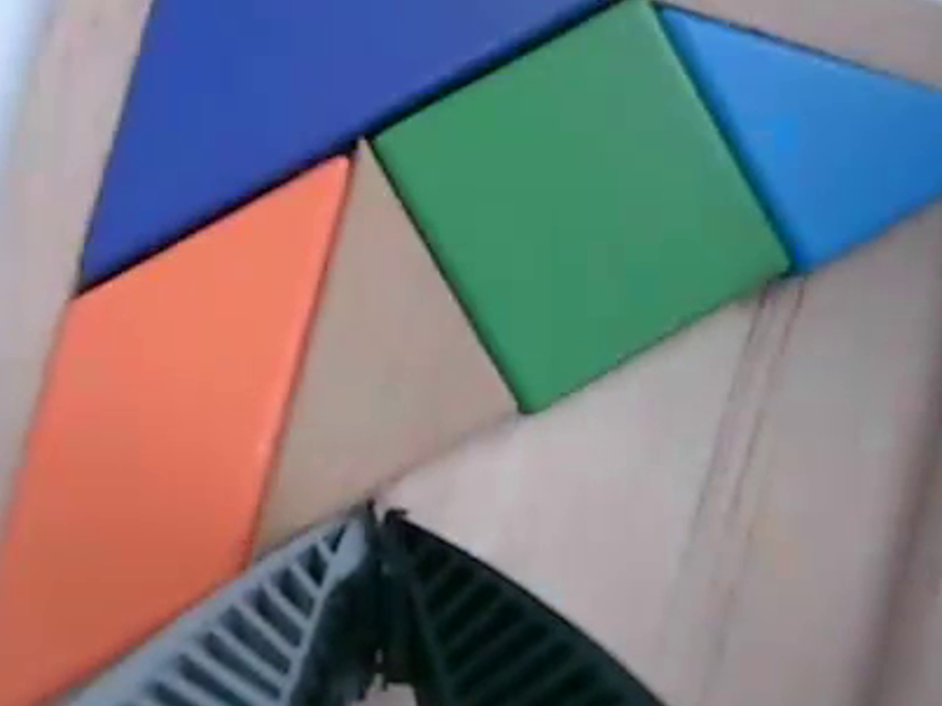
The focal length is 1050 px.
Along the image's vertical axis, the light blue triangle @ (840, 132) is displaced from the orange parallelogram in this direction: up.
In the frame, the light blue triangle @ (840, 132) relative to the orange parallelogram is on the right.
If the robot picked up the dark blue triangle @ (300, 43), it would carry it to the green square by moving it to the right in the frame.
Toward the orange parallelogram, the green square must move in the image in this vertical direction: down.
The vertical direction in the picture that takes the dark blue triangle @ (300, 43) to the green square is down.
